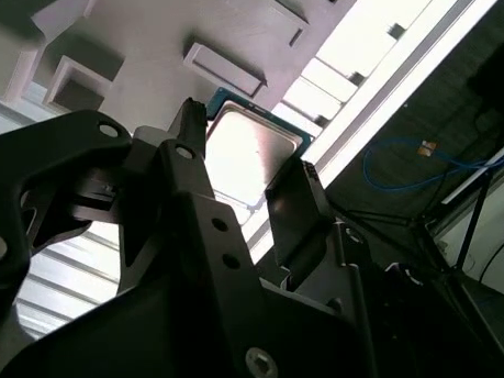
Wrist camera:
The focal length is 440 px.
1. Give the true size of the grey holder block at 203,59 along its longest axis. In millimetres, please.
55
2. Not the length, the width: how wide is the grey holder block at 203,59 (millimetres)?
17
